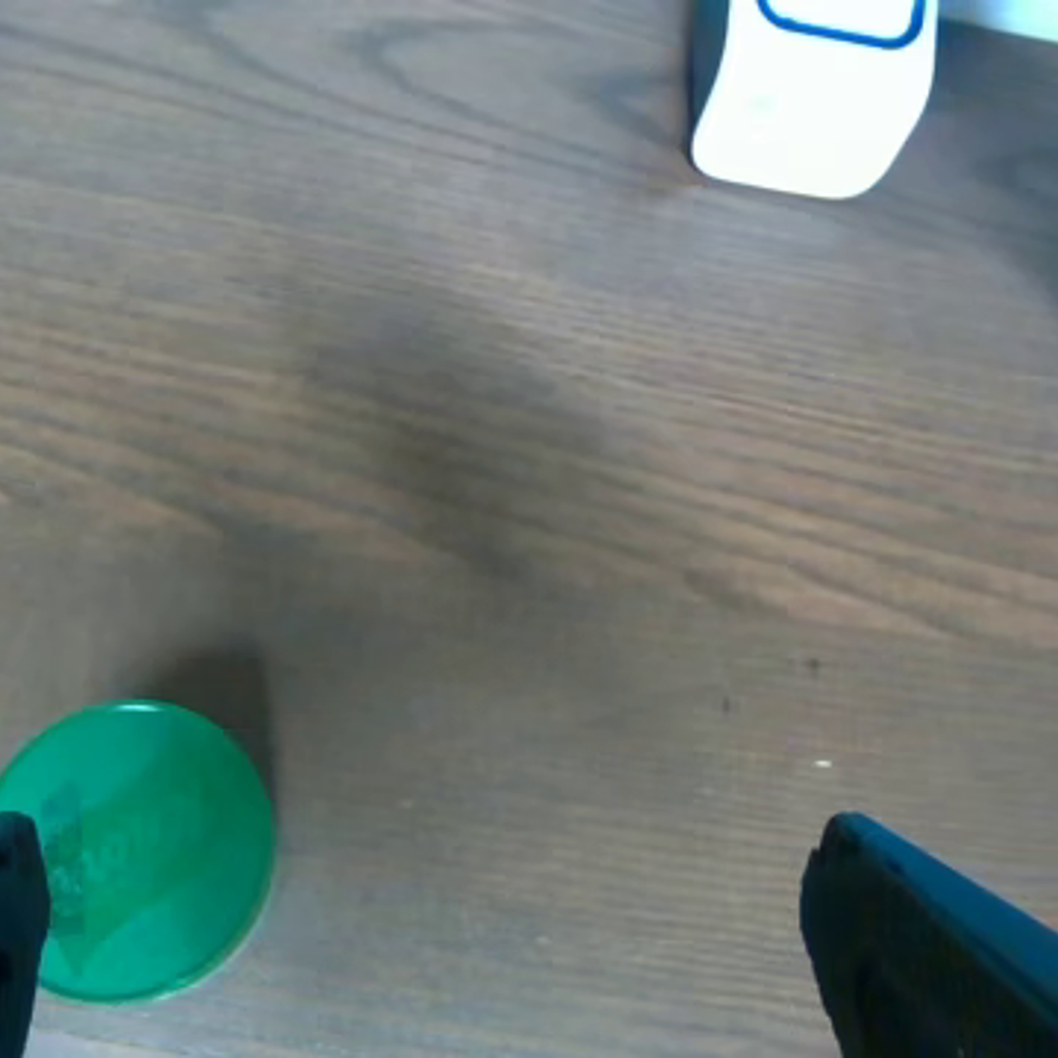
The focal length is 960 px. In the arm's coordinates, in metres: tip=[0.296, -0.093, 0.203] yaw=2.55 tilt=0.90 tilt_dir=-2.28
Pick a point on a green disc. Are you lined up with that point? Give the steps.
Green disc: at (133, 783)
Going straight down, the gripper lands at: (309, 936)
Offset right in the picture: about -0.044 m
Offset up in the picture: about 0.028 m
Picture right, in the arm's axes = (cos(yaw), sin(yaw)) = (cos(2.55), sin(2.55)) = (-0.830, 0.558)
Picture up, in the arm's axes = (-sin(yaw), cos(yaw)) = (-0.558, -0.830)
Move = offset right * picture right + offset up * picture up = -0.044 * (-0.830, 0.558) + 0.028 * (-0.558, -0.830) = (0.021, -0.048) m
Goal = tip + move = (0.296, -0.093) + (0.021, -0.048) = (0.317, -0.141) m
Distance to move = sqrt(0.021^2 + (-0.048)^2) = 0.052 m
Lined up (within 0.02 m)? 0.052 >= 0.02, so no
